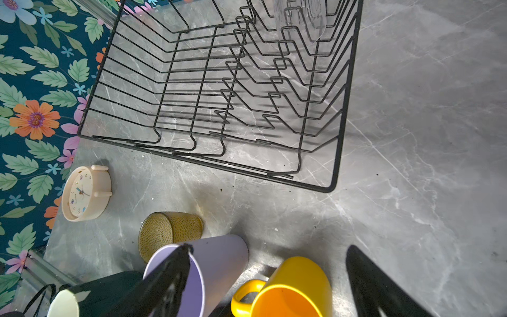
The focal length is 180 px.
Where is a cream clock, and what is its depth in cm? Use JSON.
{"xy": [87, 190], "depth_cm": 43.3}
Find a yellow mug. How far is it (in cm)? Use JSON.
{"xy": [278, 303], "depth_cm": 24.1}
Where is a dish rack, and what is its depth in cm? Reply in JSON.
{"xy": [210, 94], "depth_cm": 38.6}
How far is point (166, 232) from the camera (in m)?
0.265
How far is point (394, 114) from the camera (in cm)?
25.8
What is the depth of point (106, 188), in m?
0.436
